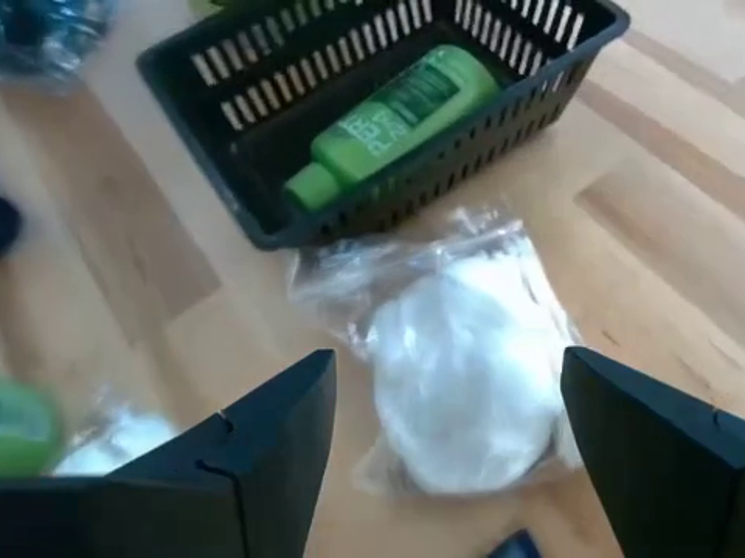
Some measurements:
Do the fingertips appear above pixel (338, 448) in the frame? Yes.
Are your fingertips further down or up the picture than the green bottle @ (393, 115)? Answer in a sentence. In the picture, the fingertips appear further down.
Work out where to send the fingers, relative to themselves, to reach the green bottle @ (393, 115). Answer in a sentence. For the tool tip to get to the green bottle @ (393, 115), move it 1.8 cm left, 4.7 cm up and 11.2 cm forward.
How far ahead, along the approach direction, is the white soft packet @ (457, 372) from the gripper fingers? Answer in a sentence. The remaining forward travel before the fingers are even with the white soft packet @ (457, 372) is 4.2 cm.
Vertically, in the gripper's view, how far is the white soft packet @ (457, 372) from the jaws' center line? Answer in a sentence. The gripper-frame vertical offset from the gripper line to the white soft packet @ (457, 372) comes out to 2.7 cm down.
